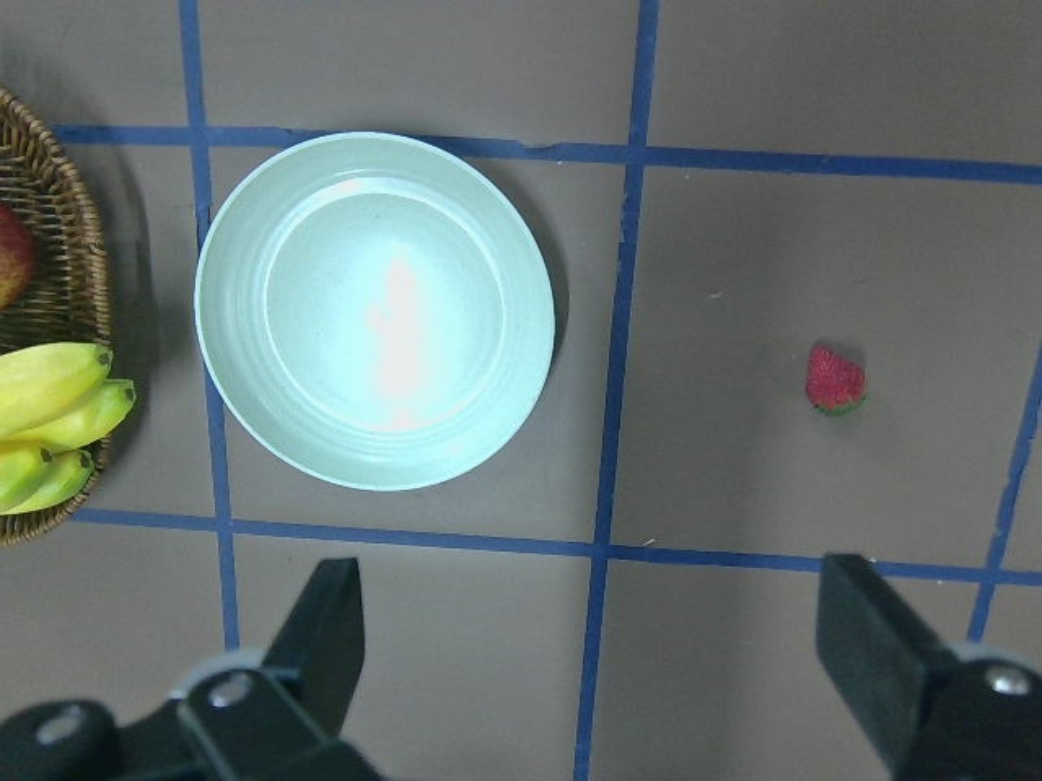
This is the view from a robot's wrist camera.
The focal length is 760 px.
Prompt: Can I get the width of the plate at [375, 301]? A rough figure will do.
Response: Just about 19 cm.

